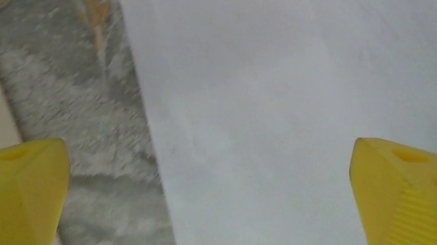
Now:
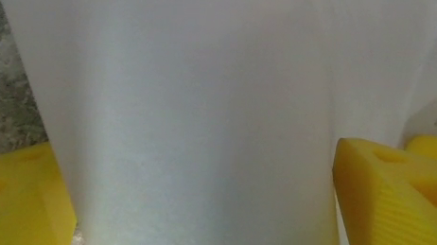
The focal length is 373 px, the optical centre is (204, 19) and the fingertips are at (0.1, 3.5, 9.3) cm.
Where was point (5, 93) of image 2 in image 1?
[116, 87]
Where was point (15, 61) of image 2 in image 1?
[121, 67]
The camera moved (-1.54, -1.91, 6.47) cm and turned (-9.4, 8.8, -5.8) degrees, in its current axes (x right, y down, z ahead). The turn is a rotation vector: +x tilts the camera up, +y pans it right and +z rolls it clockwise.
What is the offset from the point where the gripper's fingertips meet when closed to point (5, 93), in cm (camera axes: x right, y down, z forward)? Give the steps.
Same point in image 1: (116, 87)
Lens distortion: small
With the camera's turn undone = (116, 87) rotated by (9.4, -8.8, 5.8) degrees = (51, 14)
Parallax in y = 14 - 93 = -79 px
Pixels from centre = 14 - 19 = -5 px
Depth = (focal length * move down - pixels from centre * move ahead) / parallax = (373 * (-1.91) - (-5) * 6.47) / (-79) = (-712.43 - (-32.35)) / (-79) = -680.08 / (-79) = 8.6 cm
Right of the camera = (x - centre x) * depth / focal length = (5 - 204) * 8.6 / 373 = -4.6 cm
Down from the camera = (y - centre y) * depth / focal length = (93 - 19) * 8.6 / 373 = 1.7 cm
Offset = (right, down, depth) - fingertips = (-4.6, 1.7, 8.6) - (0.1, 3.5, 9.3) = (-4.7, -1.8, -0.7) cm
Between the fingers? no
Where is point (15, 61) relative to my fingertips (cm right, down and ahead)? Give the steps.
Same point in image 1: (121, 67)
Lens distortion: small
With the camera's turn undone = (121, 67) rotated by (9.4, -8.8, 5.8) degrees = (57, -6)
Parallax in y = -6 - 61 = -67 px
Pixels from centre = -6 - 19 = -25 px
Depth = (focal length * move down - pixels from centre * move ahead) / parallax = (373 * (-1.91) - (-25) * 6.47) / (-67) = (-712.43 - (-161.75)) / (-67) = -550.68 / (-67) = 8.2 cm
Right of the camera = (x - centre x) * depth / focal length = (15 - 204) * 8.2 / 373 = -4.2 cm
Down from the camera = (y - centre y) * depth / focal length = (61 - 19) * 8.2 / 373 = 0.9 cm
Offset = (right, down, depth) - fingertips = (-4.2, 0.9, 8.2) - (0.1, 3.5, 9.3) = (-4.3, -2.6, -1.1) cm
Between the fingers? no
